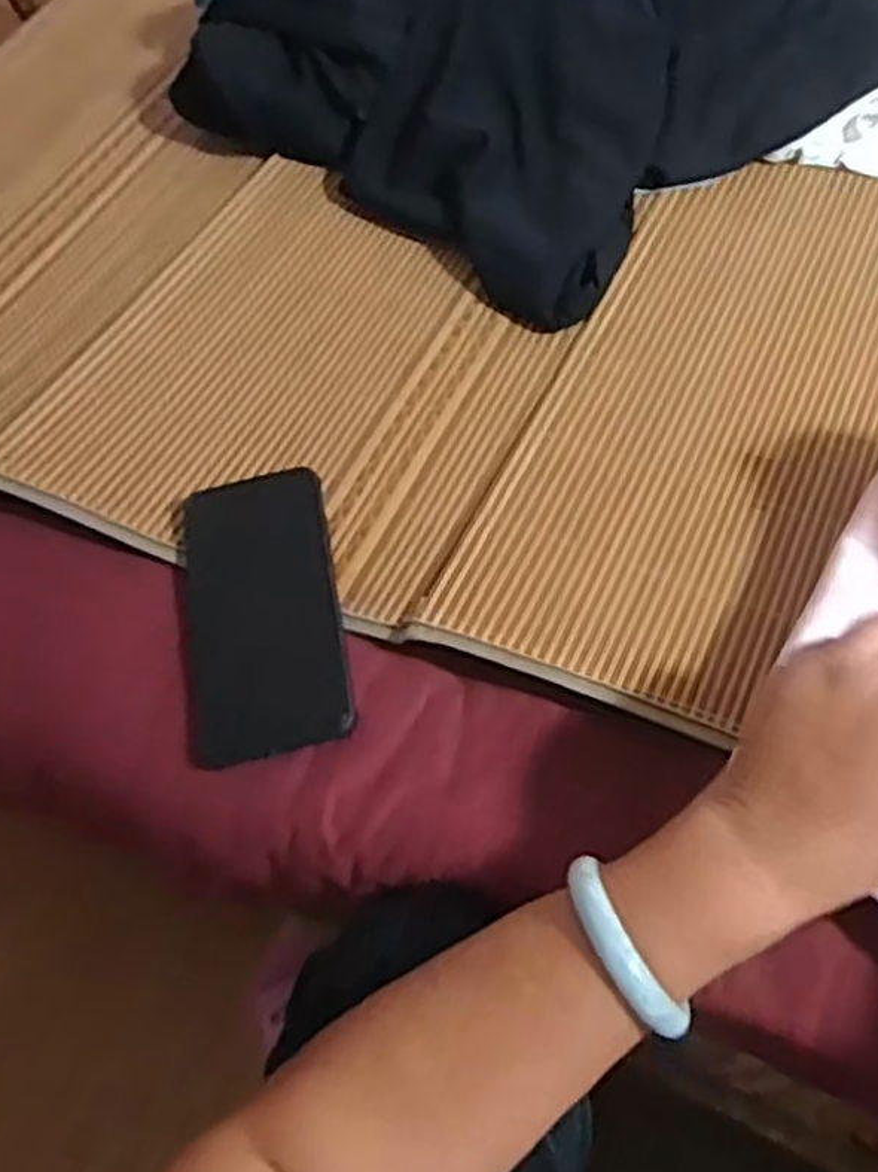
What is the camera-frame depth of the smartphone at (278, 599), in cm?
54.0
